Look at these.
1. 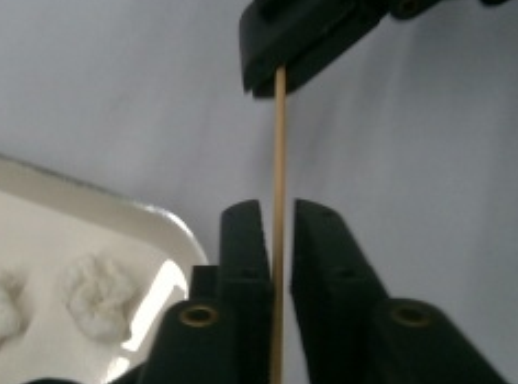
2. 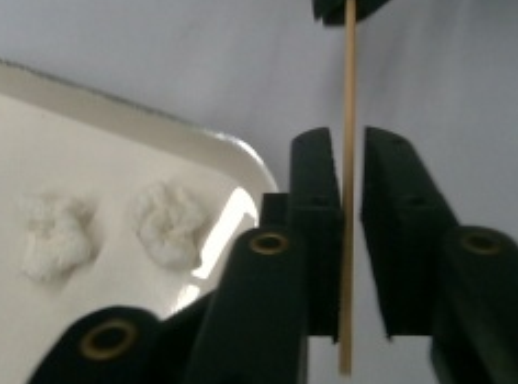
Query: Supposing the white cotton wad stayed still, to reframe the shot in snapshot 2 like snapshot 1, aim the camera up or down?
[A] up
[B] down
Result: [A] up
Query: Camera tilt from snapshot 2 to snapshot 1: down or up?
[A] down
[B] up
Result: [B] up
